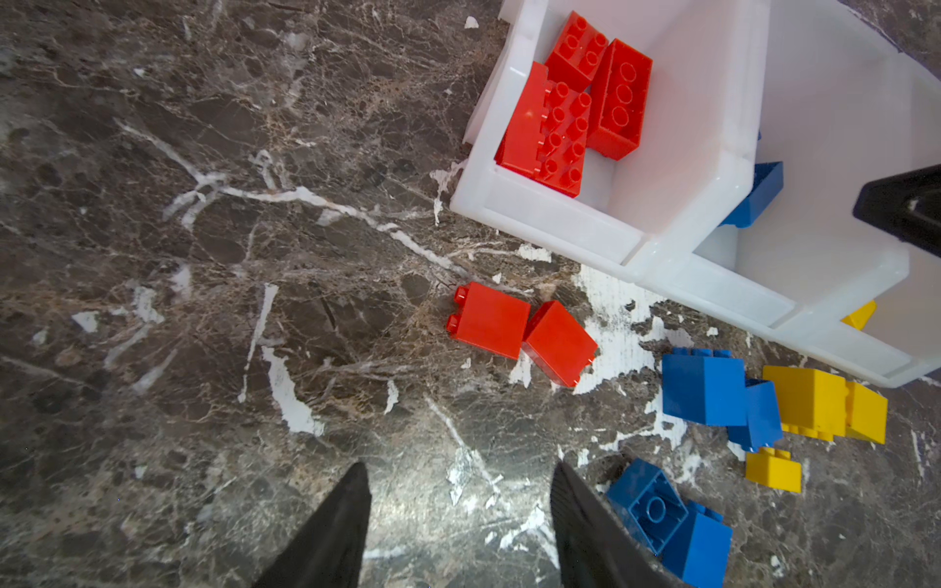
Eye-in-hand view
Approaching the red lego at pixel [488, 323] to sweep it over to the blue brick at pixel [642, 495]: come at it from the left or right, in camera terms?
left

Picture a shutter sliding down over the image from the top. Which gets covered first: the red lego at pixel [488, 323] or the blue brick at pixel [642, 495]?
the red lego

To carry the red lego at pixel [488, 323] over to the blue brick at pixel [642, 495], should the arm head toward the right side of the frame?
yes

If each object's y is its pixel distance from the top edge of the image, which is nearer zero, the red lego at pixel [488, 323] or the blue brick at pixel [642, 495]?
the red lego

